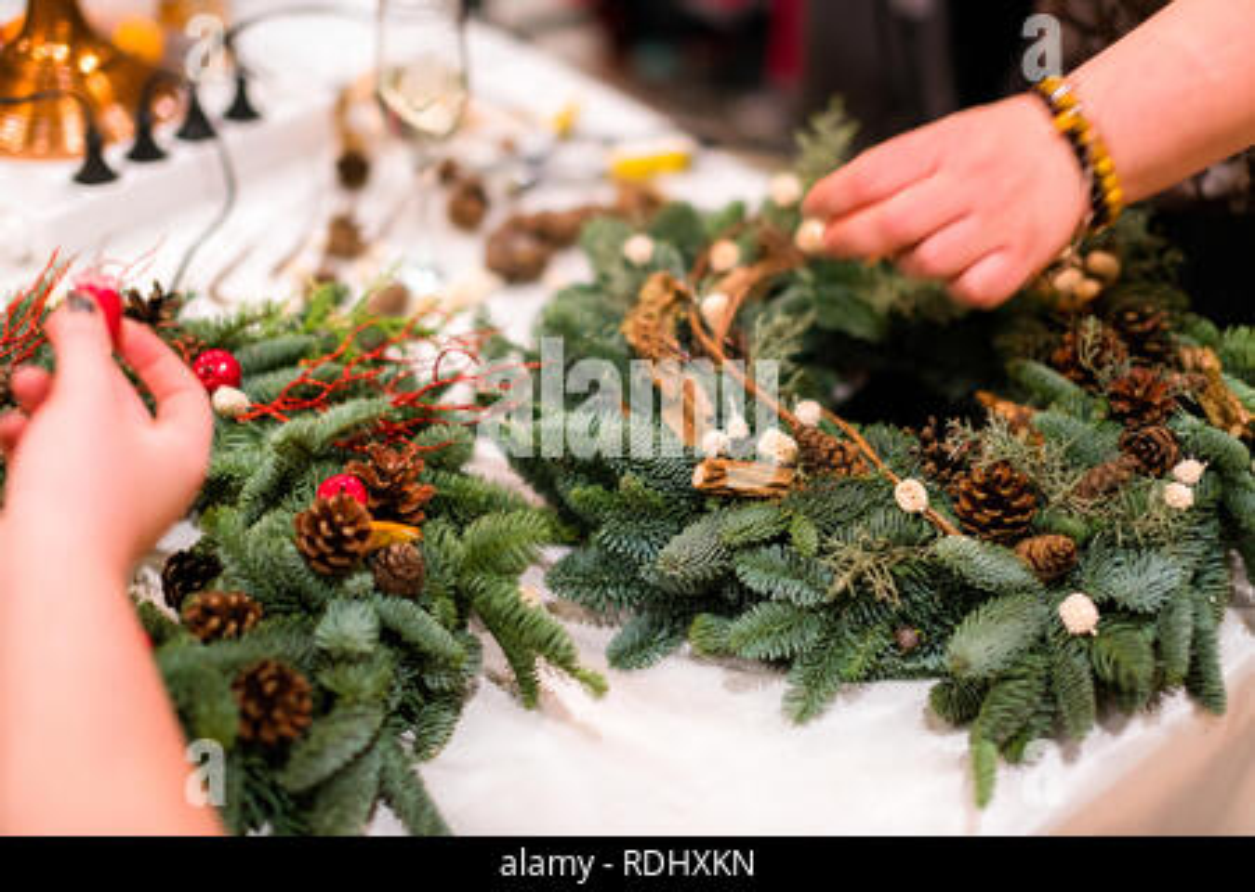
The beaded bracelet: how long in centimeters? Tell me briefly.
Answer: At its longest, the beaded bracelet measures roughly 6.5 centimetres.
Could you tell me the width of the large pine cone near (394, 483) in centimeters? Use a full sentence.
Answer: In reality, the large pine cone near (394, 483) is 3.7 centimetres wide.
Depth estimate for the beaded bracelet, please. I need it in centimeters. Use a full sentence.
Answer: Seen from the camera, the beaded bracelet lies at a depth of 75.2 centimetres.
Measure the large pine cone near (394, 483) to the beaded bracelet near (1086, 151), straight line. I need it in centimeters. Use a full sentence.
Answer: distance from the large pine cone near (394, 483) to the beaded bracelet near (1086, 151) is roughly 32.1 centimetres
